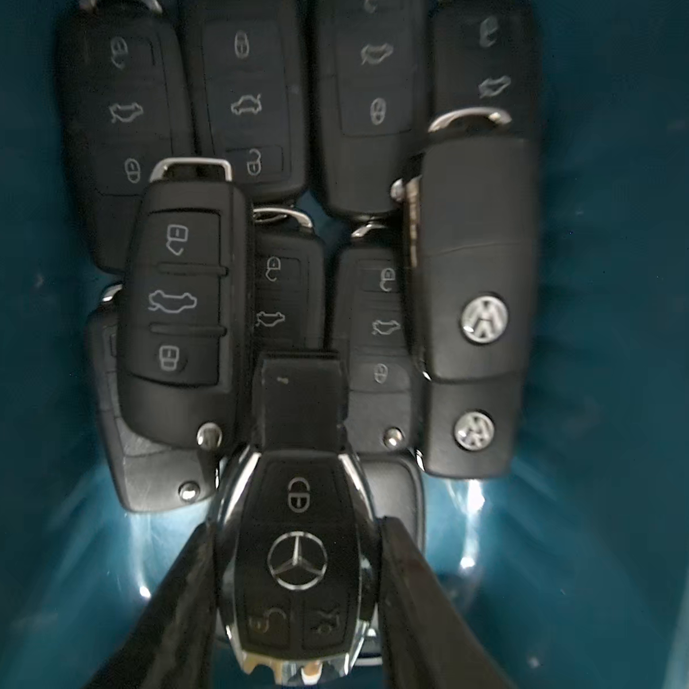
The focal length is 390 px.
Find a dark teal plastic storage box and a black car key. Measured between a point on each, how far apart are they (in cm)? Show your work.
Dark teal plastic storage box: at (572, 551), depth ≈ 11.5 cm
Black car key: at (121, 68), depth ≈ 10.2 cm
Offset in the image plane ≈ 18.0 cm
Depth offset = 11.5 - 10.2 = 1.3 cm
Distance = sqrt(offset in the image plane^2 + depth offset^2) = sqrt(18.0^2 + 1.3^2) = 18.0 cm
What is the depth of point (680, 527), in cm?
8.7
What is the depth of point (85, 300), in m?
0.12
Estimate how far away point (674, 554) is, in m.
0.09
